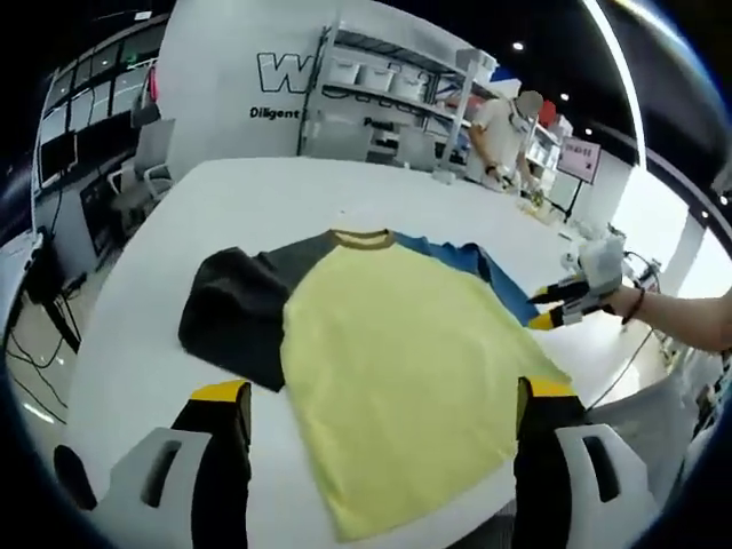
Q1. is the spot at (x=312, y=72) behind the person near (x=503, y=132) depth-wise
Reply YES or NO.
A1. YES

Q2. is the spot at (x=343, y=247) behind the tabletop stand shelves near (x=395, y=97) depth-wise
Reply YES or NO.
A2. NO

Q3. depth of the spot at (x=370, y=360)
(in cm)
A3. roughly 24.9 cm

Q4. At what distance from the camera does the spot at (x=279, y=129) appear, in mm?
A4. roughly 2107 mm

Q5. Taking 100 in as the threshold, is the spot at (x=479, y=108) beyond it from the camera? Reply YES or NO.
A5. NO

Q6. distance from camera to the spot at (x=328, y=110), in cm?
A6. roughly 218.6 cm

